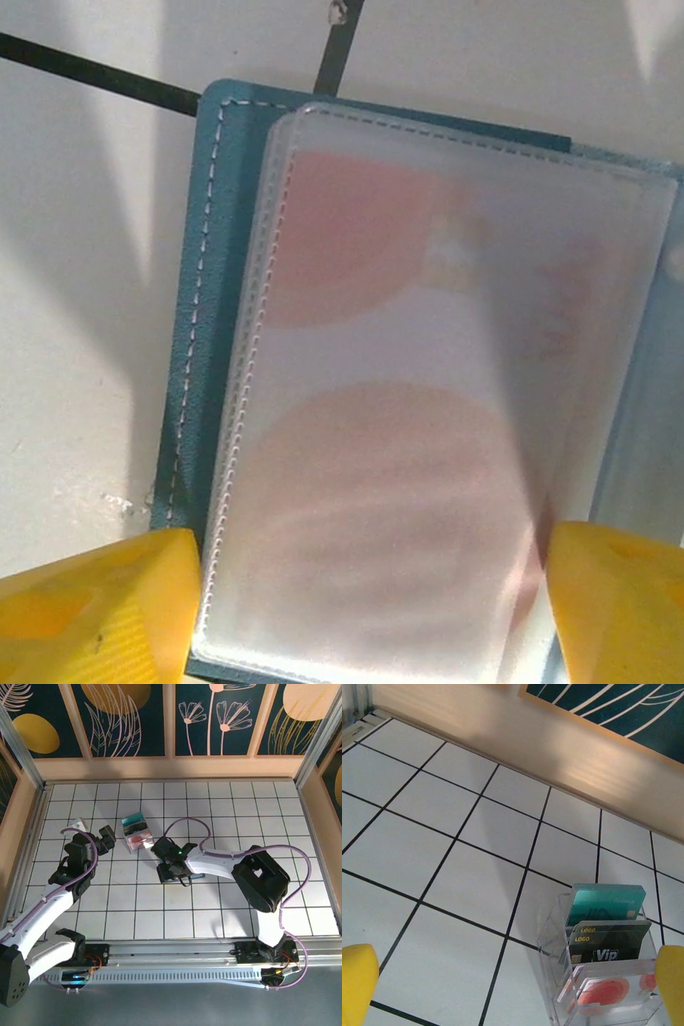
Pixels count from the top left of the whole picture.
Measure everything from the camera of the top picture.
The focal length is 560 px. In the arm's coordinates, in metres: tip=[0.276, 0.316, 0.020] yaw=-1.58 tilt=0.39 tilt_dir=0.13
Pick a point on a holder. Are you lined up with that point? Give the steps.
Holder: pixel (196, 285)
Spot straight below the gripper: (371, 553)
Gap right in the picture ≈ -0.029 m
Gap up in the picture ≈ 0.045 m
Picture right, in the arm's axes = (cos(yaw), sin(yaw)) = (cos(-1.58), sin(-1.58)) = (-0.009, -1.000)
Picture up, in the arm's axes = (-sin(yaw), cos(yaw)) = (1.000, -0.009)
Move = gap right × picture right + gap up × picture up = -0.029 × (-0.009, -1.000) + 0.045 × (1.000, -0.009) = (0.045, 0.029) m
New position = tip + move = (0.276, 0.316) + (0.045, 0.029) = (0.321, 0.345) m
Length of the move = √(0.045² + 0.029²) = 0.054 m
Lined up (within 0.02 m)? 0.054 ≥ 0.02, so no
